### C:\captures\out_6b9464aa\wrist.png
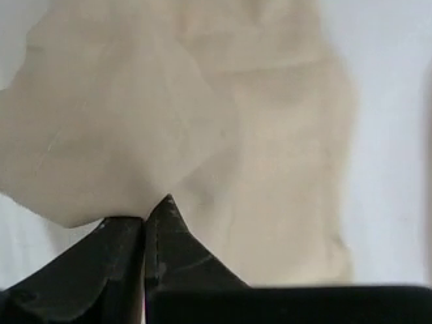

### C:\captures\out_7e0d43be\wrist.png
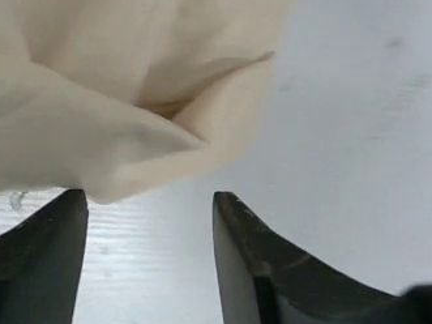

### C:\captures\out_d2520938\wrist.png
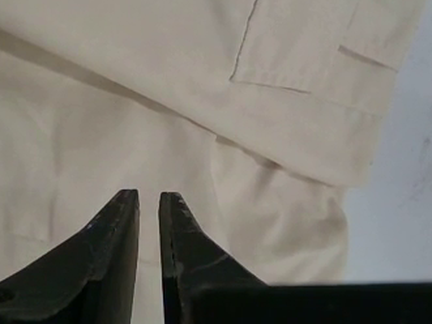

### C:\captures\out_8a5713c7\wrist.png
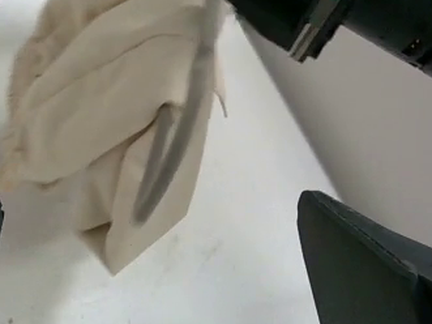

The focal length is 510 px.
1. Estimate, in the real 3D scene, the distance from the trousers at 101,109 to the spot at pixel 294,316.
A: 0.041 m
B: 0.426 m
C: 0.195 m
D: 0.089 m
B
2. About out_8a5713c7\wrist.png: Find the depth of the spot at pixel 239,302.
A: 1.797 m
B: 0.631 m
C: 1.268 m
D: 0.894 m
B
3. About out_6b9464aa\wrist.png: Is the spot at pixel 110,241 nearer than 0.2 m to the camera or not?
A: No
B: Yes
B
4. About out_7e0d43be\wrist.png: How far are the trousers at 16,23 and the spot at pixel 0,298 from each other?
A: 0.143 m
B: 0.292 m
A
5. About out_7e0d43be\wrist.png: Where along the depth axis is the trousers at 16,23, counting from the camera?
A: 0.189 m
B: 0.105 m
A
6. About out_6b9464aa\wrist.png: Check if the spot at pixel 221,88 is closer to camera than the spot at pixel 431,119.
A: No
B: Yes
B
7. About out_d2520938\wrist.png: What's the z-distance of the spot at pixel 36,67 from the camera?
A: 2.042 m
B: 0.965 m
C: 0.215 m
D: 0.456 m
C
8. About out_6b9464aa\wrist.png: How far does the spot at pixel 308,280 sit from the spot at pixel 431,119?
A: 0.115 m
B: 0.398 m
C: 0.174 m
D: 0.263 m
A
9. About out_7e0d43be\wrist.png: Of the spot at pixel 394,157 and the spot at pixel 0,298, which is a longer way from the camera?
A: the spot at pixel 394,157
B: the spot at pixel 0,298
A
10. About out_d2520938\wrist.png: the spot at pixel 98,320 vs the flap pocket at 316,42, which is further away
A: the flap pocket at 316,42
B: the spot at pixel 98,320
A
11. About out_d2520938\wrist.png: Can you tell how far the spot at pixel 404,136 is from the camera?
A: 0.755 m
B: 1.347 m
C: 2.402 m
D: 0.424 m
D
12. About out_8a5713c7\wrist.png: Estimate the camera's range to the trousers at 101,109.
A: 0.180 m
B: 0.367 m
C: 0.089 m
B
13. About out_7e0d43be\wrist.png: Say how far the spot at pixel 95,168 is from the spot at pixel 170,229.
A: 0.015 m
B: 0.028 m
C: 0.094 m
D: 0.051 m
D
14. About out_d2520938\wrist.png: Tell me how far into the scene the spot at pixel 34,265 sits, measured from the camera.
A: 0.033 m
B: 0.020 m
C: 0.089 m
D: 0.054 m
C
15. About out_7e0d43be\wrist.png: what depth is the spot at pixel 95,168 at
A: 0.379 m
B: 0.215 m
B
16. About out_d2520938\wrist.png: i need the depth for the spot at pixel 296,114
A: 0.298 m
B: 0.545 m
A
